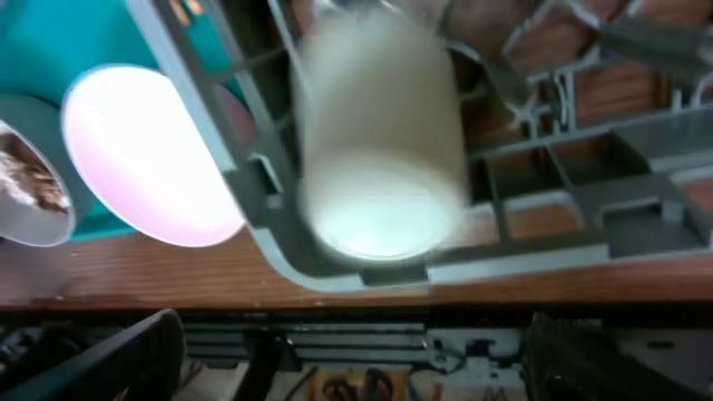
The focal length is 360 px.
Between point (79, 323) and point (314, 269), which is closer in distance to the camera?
point (314, 269)

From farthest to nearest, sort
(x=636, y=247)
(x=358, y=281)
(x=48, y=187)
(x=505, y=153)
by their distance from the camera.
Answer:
(x=48, y=187) → (x=505, y=153) → (x=358, y=281) → (x=636, y=247)

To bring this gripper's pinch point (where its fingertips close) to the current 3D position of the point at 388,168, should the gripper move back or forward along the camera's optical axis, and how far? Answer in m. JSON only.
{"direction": "forward", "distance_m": 0.026}

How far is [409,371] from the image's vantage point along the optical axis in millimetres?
319

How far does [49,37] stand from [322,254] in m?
0.238

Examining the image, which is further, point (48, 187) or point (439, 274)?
point (48, 187)

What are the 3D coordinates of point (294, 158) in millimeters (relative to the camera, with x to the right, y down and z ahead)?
(-30, -21, 185)

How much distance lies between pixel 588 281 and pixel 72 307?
52.9 centimetres

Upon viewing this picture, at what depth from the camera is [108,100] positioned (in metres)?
0.216

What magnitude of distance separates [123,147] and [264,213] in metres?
0.150

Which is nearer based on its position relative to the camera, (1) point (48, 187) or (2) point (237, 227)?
(2) point (237, 227)

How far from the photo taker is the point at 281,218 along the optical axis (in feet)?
0.537

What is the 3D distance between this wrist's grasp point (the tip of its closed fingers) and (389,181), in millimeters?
50

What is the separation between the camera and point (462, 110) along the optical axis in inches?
8.34

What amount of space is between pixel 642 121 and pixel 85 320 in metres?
0.520

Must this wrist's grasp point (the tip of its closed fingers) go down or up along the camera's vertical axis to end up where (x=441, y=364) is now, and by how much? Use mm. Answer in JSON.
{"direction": "down", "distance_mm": 105}

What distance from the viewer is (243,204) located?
0.152m

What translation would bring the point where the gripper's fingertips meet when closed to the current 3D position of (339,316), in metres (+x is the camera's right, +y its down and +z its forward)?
(-0.012, 0.069, 0.224)

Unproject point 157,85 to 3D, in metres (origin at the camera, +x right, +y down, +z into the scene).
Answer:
(-0.118, -0.068, 0.216)

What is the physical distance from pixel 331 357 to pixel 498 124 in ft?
0.824

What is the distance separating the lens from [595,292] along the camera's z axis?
257 millimetres

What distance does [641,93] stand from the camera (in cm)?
18.7

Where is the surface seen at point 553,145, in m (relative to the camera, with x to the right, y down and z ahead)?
(0.111, -0.030, 0.199)

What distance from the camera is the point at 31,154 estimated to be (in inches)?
10.53

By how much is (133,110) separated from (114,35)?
48mm

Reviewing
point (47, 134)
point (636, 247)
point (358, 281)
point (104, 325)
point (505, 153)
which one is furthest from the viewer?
point (104, 325)

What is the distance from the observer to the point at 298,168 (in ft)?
0.613
